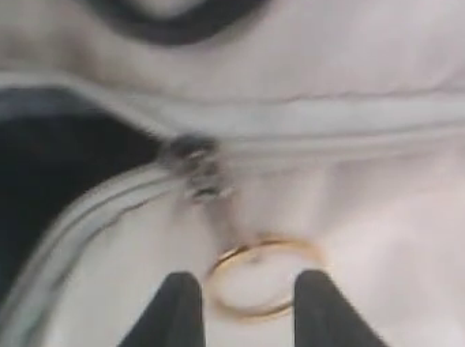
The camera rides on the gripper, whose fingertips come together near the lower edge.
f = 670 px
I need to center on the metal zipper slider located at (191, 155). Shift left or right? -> For the metal zipper slider located at (191, 155), it's left.
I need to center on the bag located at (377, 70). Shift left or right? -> For the bag located at (377, 70), it's right.
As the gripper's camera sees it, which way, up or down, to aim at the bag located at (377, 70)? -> Go up to aim at the bag located at (377, 70).
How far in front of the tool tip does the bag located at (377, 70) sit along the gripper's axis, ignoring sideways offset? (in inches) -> Something like 1.8 inches.
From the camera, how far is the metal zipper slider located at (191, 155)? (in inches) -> 6.1 inches from the camera.
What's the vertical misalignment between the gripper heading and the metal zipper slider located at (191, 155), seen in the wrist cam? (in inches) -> It's 0.7 inches up.
